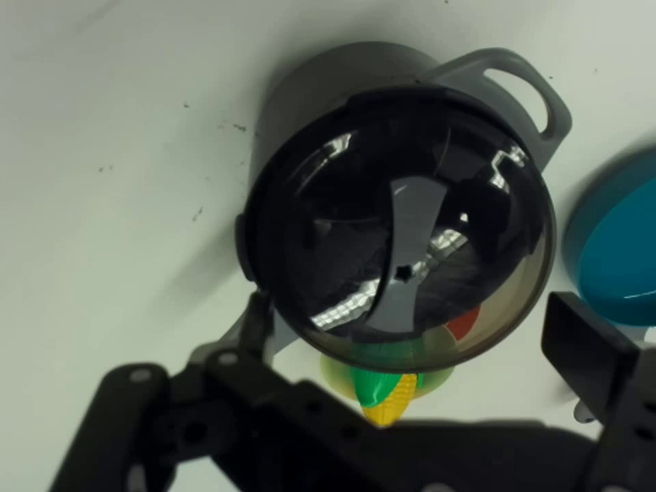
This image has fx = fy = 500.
Q: Does the lid near (x=398, y=209) fit in 20 cm of space side to side? (Y/N)
A: Y
Q: between the shallow round teal pan and the lid near (x=398, y=209) which is further from camera
A: the shallow round teal pan
